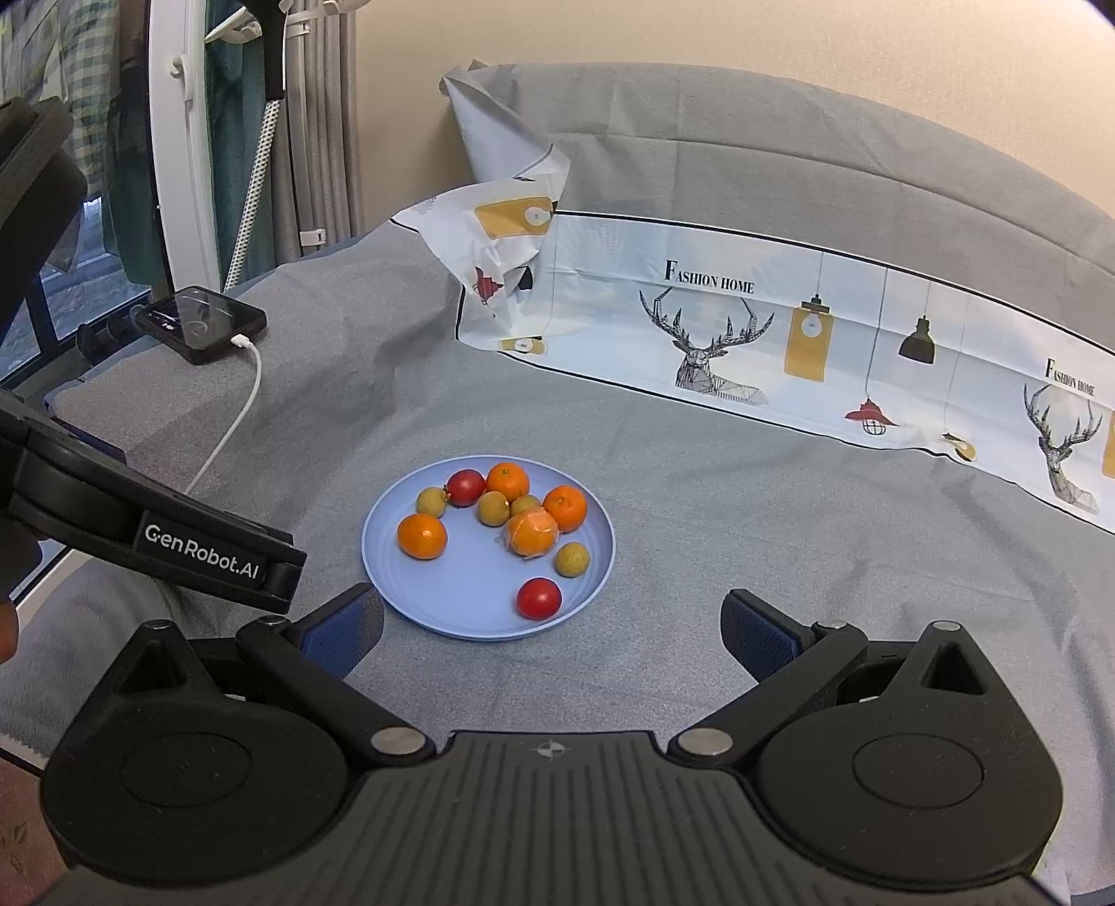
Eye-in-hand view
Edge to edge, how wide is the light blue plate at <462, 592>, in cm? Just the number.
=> 19.5
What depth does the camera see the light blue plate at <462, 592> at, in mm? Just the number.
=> 375
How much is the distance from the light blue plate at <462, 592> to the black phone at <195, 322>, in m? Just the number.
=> 0.319
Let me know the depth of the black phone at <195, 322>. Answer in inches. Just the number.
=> 13.9
